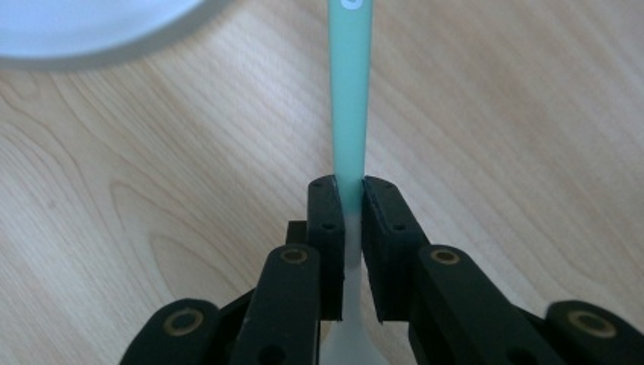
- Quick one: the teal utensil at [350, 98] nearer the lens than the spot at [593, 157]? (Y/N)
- Y
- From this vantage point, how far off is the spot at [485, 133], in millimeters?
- The camera is 148 mm from the spot at [485, 133].
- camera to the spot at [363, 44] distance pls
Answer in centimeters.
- 8.0 cm from the camera.
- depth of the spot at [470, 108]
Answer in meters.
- Maybe 0.149 m.
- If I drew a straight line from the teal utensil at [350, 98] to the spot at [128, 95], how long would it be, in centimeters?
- It comes to 11.3 cm.
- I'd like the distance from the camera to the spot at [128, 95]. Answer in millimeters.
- The depth is 147 mm.
